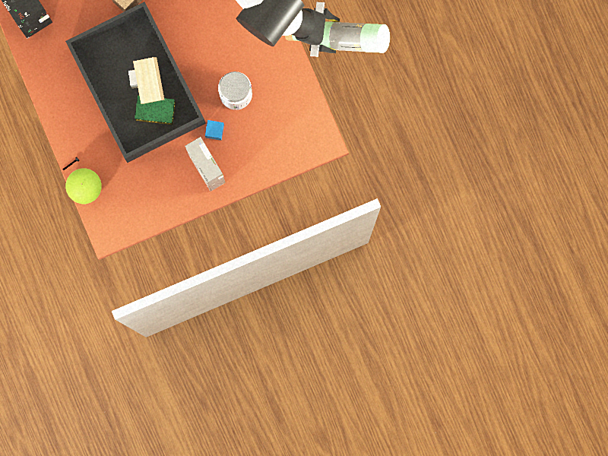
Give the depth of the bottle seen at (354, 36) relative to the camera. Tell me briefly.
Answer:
Somewhere near 465cm.
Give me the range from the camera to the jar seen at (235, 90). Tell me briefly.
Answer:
The jar seen at (235, 90) sits about 491cm away.
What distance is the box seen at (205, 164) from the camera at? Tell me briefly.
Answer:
That's 482cm.
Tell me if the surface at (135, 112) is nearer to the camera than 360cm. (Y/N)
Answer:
N
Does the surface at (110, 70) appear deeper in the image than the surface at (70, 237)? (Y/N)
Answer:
N
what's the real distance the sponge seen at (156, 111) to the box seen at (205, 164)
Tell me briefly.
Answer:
It comes to 24cm.
